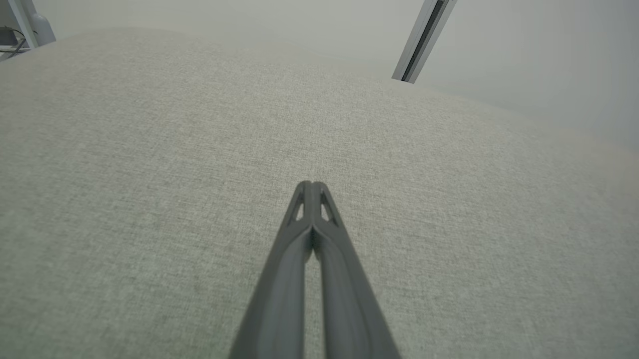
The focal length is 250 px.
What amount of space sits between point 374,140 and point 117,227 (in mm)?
202

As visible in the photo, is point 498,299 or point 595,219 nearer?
point 498,299

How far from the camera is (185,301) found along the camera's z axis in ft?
0.380

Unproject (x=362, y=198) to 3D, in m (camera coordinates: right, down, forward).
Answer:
(0.031, 0.019, 0.179)

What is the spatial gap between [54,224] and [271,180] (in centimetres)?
12.2

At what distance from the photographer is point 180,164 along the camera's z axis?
168 mm

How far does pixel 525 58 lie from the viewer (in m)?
0.628

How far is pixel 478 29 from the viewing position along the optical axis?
23.60 inches

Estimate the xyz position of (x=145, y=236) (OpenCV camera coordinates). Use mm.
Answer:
(-95, 36, 132)

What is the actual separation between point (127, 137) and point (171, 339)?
0.472 ft

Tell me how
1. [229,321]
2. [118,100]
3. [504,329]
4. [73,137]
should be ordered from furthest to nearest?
[118,100], [73,137], [504,329], [229,321]

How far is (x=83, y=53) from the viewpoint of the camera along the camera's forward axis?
0.877ft

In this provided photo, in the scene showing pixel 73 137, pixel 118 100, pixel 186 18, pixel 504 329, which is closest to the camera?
pixel 504 329

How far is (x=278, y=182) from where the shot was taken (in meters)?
0.174

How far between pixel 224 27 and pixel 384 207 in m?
0.669

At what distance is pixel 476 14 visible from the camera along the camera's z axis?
0.579 m

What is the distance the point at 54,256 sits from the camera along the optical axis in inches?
4.57

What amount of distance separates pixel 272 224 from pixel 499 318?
145 millimetres

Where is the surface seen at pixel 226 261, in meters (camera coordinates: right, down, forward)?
(-0.050, 0.049, 0.132)

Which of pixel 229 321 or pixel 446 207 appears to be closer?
pixel 229 321

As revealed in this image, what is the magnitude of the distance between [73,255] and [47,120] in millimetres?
130

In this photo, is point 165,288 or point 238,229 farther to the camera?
point 238,229

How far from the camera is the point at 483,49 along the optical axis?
0.629 meters
